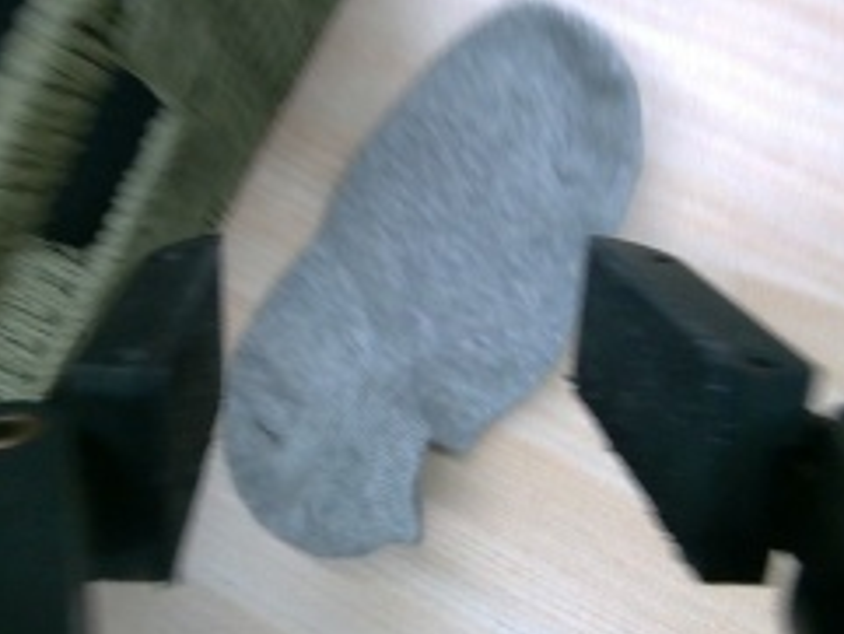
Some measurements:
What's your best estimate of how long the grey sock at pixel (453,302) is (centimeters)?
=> About 15.8 cm
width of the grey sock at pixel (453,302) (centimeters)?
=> About 7.3 cm
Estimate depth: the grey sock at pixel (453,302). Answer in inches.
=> About 7.9 in
